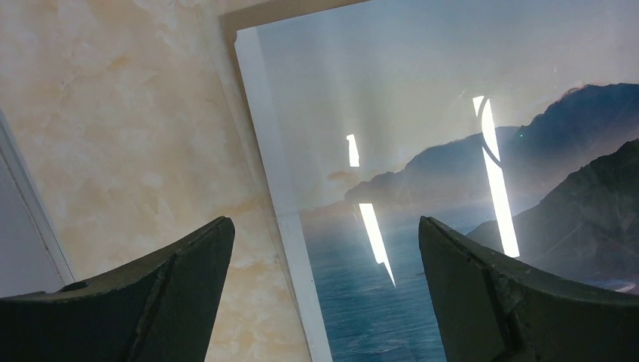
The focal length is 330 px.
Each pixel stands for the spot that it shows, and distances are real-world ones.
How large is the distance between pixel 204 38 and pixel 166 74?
37 millimetres

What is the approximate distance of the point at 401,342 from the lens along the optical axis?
0.27m

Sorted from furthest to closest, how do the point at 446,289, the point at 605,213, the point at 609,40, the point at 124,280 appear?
the point at 605,213, the point at 609,40, the point at 446,289, the point at 124,280

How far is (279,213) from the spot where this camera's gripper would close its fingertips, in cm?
10.3

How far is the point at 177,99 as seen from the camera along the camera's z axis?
23.2 cm

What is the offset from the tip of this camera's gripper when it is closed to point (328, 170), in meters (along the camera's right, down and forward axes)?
(0.002, -0.027, 0.091)

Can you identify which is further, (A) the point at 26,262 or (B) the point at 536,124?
(A) the point at 26,262

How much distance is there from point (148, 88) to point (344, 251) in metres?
0.19

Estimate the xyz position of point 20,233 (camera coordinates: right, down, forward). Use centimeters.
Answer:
(-23.8, 4.1, 25.2)

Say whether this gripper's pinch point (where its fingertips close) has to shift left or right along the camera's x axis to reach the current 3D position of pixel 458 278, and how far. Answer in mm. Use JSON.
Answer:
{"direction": "right", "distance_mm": 43}

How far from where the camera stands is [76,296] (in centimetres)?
5.9

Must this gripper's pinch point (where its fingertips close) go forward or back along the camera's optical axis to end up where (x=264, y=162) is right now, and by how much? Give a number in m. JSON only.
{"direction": "forward", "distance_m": 0.090}

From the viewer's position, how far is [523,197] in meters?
0.24

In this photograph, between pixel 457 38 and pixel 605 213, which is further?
pixel 605 213

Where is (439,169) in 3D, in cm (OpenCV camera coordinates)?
(8.4, -0.9, 23.8)

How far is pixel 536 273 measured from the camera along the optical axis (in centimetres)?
8.3

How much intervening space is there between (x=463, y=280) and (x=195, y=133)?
203 mm

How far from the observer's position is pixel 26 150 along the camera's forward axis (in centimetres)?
23.9

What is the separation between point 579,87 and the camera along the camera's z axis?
22.6 cm

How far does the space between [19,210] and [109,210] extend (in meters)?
0.07

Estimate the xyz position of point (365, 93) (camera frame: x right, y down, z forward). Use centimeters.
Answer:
(2.9, -6.1, 22.9)

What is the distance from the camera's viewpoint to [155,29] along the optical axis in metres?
0.22

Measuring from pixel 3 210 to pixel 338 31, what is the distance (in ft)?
0.94

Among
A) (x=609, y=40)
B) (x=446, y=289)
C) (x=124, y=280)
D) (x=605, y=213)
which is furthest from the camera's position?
(x=605, y=213)

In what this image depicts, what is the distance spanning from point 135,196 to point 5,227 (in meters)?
0.11

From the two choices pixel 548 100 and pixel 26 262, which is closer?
pixel 548 100

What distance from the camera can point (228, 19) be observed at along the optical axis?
221 mm
